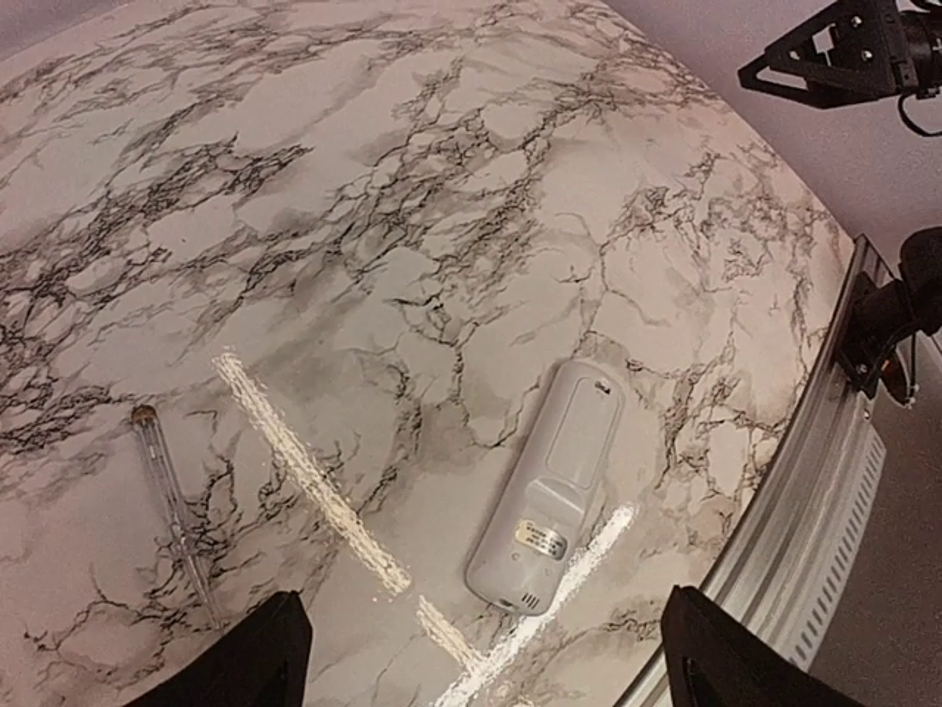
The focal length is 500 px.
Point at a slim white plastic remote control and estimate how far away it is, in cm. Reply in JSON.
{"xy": [518, 563], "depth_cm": 22.0}
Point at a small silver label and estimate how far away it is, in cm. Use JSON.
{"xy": [545, 541], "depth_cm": 22.7}
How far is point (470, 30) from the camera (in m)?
0.435
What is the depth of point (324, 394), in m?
0.245
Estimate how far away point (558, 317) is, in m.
0.311
